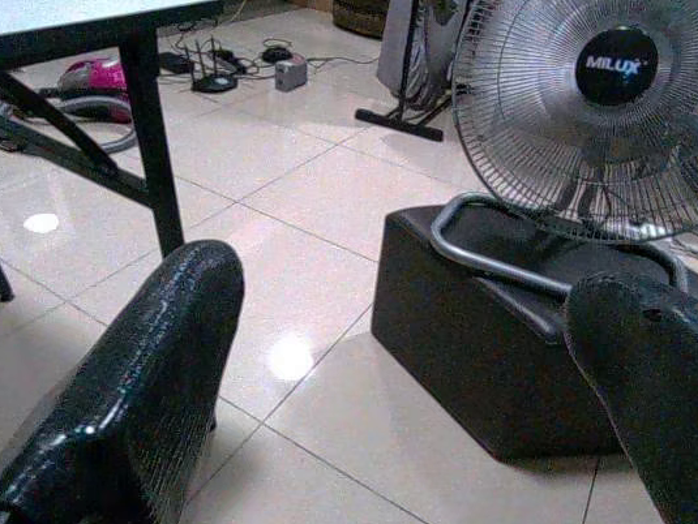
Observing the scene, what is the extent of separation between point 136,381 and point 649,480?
0.257 ft

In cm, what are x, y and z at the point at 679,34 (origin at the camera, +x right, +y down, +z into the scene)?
(39.9, -27.5, 62.3)

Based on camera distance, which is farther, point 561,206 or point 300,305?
point 300,305

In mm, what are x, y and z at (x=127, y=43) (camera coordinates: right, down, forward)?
(-213, -210, 515)

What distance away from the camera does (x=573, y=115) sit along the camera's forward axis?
694 millimetres

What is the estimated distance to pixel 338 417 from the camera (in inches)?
37.97

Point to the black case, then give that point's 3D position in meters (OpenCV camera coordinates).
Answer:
(512, 340), at (0.245, 0.119, 0.793)

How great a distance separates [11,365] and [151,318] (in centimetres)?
110.9

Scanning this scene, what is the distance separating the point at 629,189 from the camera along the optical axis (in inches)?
28.63

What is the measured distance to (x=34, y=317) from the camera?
108.7 centimetres

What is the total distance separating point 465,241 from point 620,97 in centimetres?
31.9

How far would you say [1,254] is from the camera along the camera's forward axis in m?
1.221

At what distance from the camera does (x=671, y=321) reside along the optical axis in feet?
0.247

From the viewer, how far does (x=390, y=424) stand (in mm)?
961

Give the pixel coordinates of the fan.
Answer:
[616,93]

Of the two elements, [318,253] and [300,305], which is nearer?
[300,305]

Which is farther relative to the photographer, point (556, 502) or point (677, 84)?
point (556, 502)

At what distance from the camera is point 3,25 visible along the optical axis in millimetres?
404
